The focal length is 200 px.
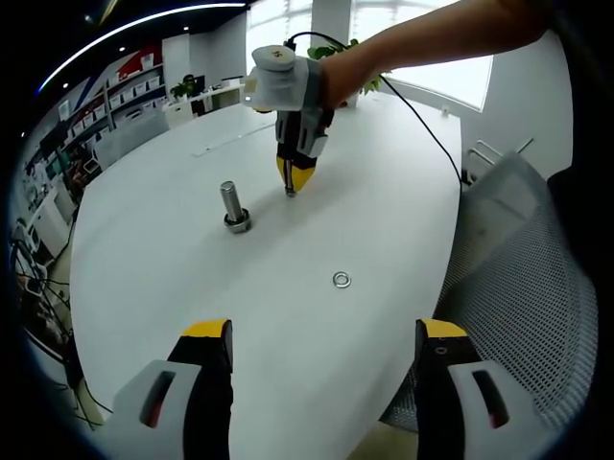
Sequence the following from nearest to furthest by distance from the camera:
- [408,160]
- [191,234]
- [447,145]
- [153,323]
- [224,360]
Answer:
1. [224,360]
2. [153,323]
3. [191,234]
4. [408,160]
5. [447,145]

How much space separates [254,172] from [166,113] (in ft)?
6.944

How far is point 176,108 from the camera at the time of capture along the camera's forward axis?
57.85 inches

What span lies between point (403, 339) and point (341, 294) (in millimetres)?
80

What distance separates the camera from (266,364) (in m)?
0.148

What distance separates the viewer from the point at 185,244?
0.779 ft

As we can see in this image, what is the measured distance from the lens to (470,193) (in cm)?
32.4

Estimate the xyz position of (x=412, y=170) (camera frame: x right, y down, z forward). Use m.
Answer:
(0.211, -0.144, 0.402)

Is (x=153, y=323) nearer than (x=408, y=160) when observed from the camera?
Yes

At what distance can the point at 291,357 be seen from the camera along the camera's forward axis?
0.154 m

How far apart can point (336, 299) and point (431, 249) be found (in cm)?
15.1

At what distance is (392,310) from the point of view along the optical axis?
188 millimetres

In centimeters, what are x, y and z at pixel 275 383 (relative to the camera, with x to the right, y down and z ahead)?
(-3.5, 12.7, 13.6)

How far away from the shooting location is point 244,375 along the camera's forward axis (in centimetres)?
13.9

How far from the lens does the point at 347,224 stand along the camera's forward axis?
27.2cm

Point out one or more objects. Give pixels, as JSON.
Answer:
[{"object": "grey mesh chair", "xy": [518, 278]}]

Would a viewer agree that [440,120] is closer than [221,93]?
Yes

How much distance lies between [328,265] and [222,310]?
0.126 metres
